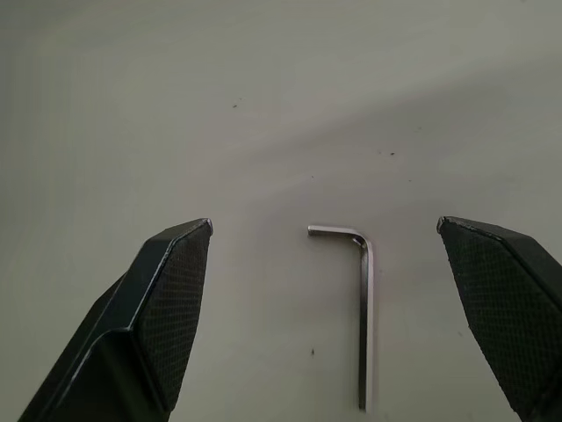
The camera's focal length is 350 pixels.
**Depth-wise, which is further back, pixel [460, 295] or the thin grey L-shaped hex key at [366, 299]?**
The thin grey L-shaped hex key at [366, 299]

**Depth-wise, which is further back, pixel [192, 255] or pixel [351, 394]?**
Pixel [351, 394]

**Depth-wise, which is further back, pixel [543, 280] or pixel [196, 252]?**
Pixel [196, 252]

